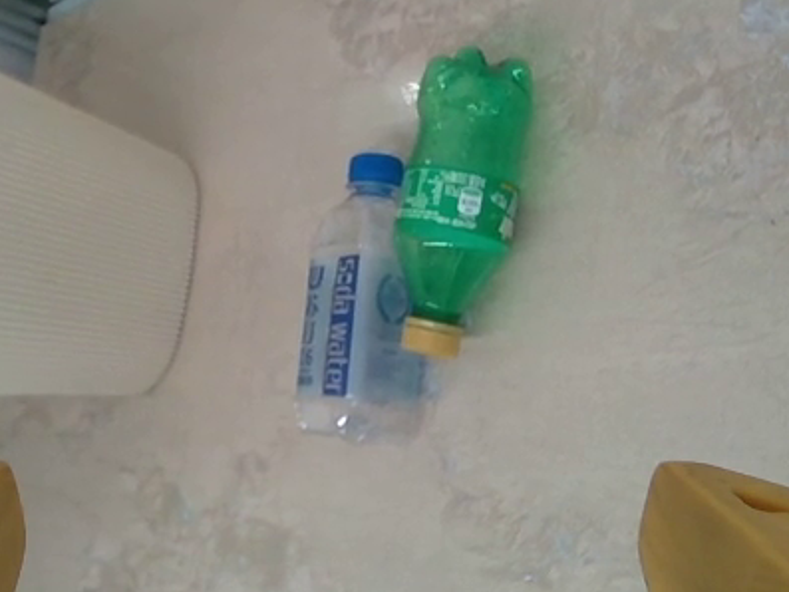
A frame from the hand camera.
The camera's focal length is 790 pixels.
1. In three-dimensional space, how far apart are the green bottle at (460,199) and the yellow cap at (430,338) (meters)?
0.072 m
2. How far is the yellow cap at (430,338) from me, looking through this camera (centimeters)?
39.8 cm
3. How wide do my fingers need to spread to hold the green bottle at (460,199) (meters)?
0.059 m
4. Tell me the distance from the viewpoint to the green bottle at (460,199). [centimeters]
38.9 cm
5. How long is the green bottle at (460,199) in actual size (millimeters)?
161 mm
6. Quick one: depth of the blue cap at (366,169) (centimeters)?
45.3 cm
